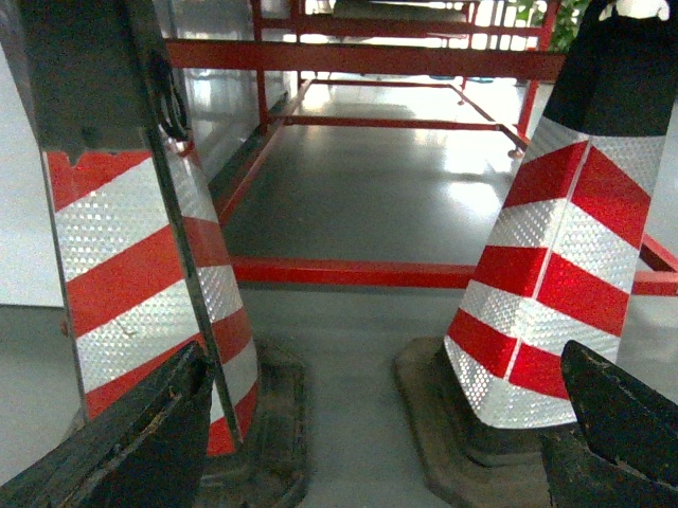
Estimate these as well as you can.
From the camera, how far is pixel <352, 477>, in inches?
25.6 inches
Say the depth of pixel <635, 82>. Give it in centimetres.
44.3 centimetres
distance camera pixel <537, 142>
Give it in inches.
21.2 inches
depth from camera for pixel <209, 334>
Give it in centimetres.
48.3 centimetres
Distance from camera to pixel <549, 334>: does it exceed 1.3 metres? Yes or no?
no
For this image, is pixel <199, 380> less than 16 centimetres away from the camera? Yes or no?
yes
